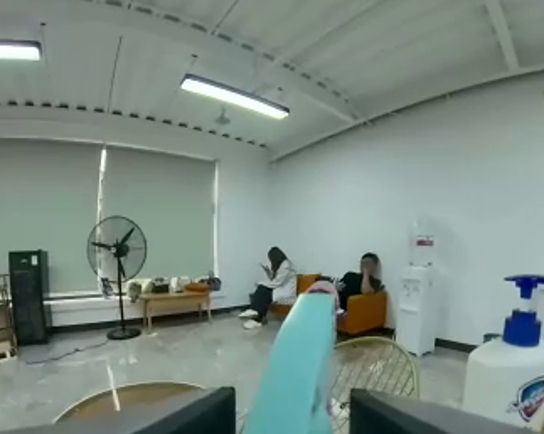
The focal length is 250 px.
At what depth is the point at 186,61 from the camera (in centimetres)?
226.8

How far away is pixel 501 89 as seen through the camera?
1.782 metres

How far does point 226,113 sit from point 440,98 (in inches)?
98.15

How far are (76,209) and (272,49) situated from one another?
9.682ft

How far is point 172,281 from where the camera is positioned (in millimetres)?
3378

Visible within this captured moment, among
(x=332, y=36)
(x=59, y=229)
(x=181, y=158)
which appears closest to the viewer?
(x=332, y=36)

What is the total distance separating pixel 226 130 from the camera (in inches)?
149.02

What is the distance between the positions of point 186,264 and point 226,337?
1.455 m

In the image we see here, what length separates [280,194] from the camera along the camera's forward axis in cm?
425.9

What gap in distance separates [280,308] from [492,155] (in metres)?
2.844

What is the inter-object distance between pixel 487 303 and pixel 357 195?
1.855 meters

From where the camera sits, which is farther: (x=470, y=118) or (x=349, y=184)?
(x=349, y=184)

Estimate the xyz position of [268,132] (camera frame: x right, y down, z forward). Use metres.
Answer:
(-0.059, -1.272, 3.827)

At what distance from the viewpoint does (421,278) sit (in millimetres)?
1944

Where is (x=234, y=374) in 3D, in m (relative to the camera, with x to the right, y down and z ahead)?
(-0.303, 1.169, 1.673)

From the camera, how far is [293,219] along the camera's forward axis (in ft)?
12.949

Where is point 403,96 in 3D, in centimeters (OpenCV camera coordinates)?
(133.6, -132.0, 244.5)

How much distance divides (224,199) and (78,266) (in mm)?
2266

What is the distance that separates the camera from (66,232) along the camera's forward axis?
2.868 meters

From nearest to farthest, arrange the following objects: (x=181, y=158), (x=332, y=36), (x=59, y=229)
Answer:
(x=332, y=36) → (x=59, y=229) → (x=181, y=158)

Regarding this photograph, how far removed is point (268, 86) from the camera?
2.698 meters

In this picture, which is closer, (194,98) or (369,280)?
(369,280)
